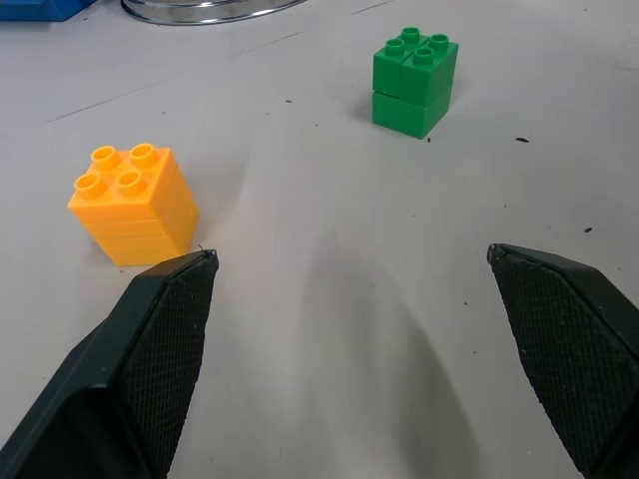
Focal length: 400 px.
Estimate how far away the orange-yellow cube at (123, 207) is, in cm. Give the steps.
True span ~ 4.0 cm
Opposite edges: (82, 225), (185, 183)
Span in the image = sqrt((185 - 82)**2 + (225 - 183)**2) = 111 px
Distance = focal length * true span / span in the image = 400 * 4.0 / 111 = 14.4 cm
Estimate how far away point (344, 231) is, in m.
0.162
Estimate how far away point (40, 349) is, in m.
0.141
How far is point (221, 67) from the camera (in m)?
0.268
